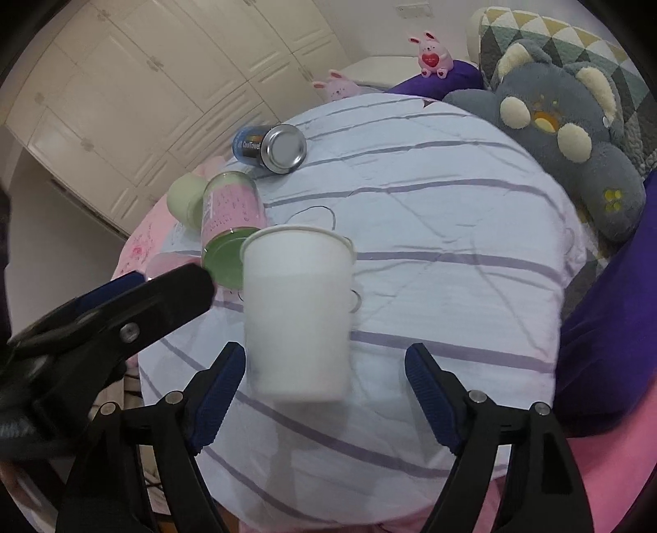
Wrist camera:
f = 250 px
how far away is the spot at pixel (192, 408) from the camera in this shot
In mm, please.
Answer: Roughly 65mm from the viewpoint.
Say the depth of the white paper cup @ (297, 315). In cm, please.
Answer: Around 12cm.
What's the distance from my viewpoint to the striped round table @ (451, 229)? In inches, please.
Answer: Close to 6in.
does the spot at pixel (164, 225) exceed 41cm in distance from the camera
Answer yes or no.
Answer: yes
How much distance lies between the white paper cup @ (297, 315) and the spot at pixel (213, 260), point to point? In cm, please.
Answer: About 10cm apart.
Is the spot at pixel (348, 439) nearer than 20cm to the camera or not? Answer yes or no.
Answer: yes
